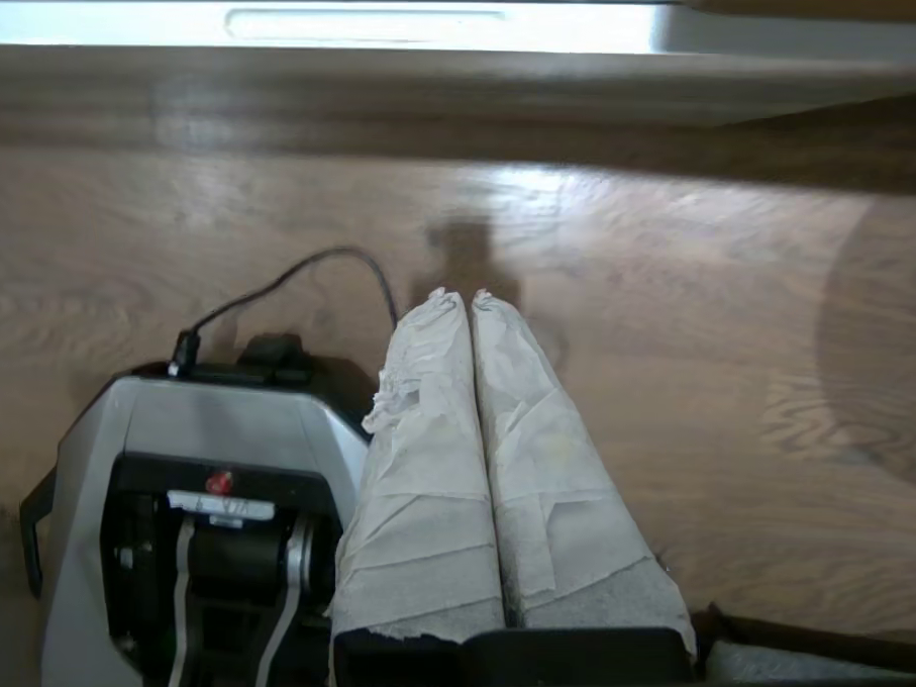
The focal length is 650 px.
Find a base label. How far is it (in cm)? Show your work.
Position in the image: (225, 506)
Edge pixels: (168, 499), (275, 512)
Span in the image = √((275 − 168)² + (512 − 499)²) = 108 px
Actual span ≈ 13.3 cm
Distance from the camera = focal length × actual span / span in the image = 650 × 13.3 / 108 = 80.0 cm
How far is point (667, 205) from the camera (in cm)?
82.8
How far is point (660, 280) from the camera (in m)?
0.854
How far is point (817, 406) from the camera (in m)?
0.865
